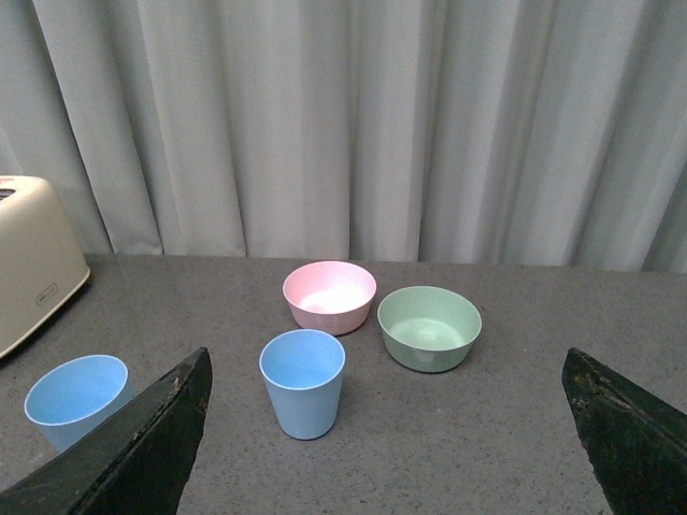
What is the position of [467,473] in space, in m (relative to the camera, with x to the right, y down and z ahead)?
(0.110, 0.193, 0.376)

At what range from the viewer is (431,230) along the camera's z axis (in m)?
0.715

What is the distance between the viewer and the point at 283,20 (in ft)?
1.737

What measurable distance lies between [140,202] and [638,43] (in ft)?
2.400

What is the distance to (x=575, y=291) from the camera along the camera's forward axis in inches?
24.70

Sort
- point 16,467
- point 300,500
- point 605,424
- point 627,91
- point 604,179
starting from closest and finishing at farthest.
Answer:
point 605,424, point 300,500, point 16,467, point 627,91, point 604,179

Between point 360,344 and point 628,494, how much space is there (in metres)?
0.452

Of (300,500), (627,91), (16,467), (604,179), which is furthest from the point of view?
(604,179)

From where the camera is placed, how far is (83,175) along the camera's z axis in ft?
2.153

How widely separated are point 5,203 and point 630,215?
0.858m

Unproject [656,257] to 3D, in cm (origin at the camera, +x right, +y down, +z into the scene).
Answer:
(51.4, 0.0, 69.7)

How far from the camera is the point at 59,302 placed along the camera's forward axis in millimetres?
572

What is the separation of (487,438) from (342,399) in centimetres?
14.9

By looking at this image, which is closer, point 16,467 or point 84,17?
point 16,467

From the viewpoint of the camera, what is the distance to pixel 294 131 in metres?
0.601

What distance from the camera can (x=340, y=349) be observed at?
0.401 metres

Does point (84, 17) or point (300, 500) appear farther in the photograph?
point (84, 17)

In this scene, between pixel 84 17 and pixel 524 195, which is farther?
pixel 524 195

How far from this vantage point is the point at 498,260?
748 mm

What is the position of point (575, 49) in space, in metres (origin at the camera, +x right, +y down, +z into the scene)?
(0.308, -0.275, 0.565)

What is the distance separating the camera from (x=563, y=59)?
57.7cm

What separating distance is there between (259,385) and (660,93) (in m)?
0.645

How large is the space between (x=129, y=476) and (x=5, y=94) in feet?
2.324
